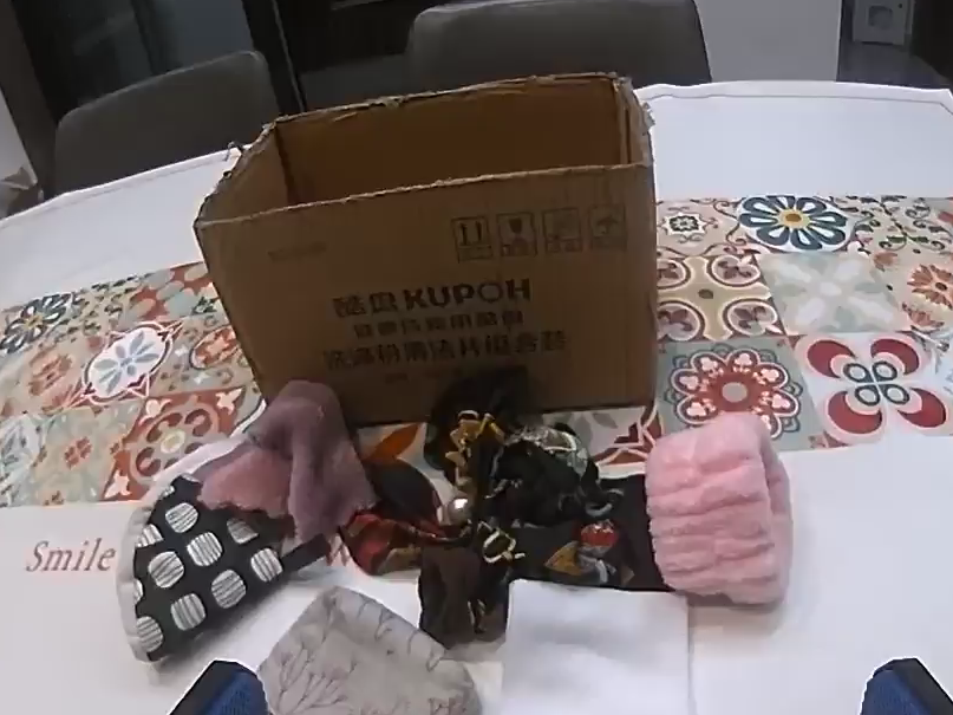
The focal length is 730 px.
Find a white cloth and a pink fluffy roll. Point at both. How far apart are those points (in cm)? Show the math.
White cloth: pixel (595, 665), depth ≈ 31.2 cm
Pink fluffy roll: pixel (713, 485), depth ≈ 30.3 cm
Offset across the image ≈ 9.4 cm
Depth offset = 31.2 − 30.3 = 0.9 cm
Straight-line distance = √(offset across the image² + depth offset²) = √(9.4² + 0.9²) = 9.4 cm
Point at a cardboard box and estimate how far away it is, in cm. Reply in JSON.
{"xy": [391, 249], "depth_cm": 34.2}
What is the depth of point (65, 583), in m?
0.376
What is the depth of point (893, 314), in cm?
47.1
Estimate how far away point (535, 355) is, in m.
0.394
